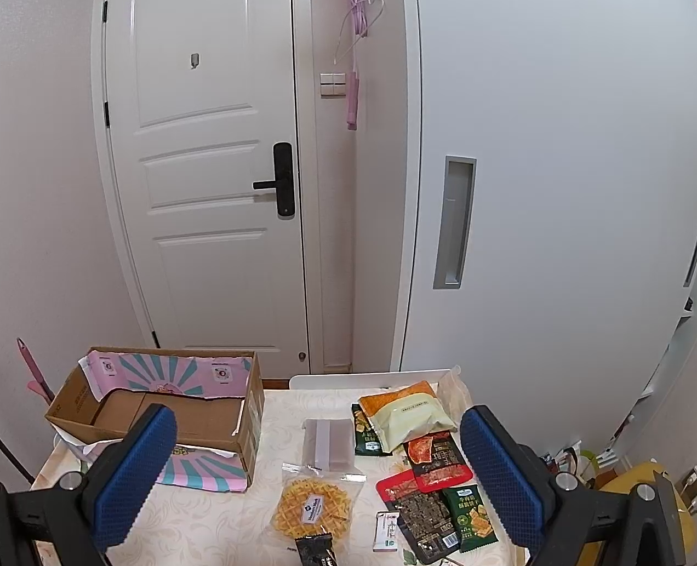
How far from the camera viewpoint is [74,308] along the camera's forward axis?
36.34 inches

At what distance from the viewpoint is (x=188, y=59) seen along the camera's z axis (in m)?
0.93

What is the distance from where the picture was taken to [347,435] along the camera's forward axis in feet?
1.42

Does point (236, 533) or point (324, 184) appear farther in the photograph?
point (324, 184)

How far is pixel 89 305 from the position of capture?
3.328 ft

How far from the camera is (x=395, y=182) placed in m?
0.50

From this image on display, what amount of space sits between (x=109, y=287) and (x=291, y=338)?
85.3cm

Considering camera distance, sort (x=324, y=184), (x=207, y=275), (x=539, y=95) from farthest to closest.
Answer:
(x=207, y=275) → (x=324, y=184) → (x=539, y=95)

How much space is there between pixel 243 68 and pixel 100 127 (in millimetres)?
626

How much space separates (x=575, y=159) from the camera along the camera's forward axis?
1.411 feet

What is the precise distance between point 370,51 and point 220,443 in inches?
28.66

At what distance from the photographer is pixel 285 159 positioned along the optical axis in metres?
1.14

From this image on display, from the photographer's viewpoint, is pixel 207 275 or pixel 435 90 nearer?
pixel 435 90

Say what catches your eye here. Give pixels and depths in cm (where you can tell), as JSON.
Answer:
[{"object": "table", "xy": [218, 558], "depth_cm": 27.0}, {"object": "clear bag", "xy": [314, 506]}, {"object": "grey packet", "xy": [327, 443], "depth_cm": 41.1}, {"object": "white door", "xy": [207, 158], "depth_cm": 111.5}]

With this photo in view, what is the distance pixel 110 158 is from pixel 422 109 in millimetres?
1260

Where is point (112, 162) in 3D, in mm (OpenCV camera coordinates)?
(-932, -517, 1052)

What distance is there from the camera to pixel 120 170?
3.531ft

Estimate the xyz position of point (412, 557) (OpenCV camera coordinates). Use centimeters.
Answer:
(8.4, 31.2, 28.9)
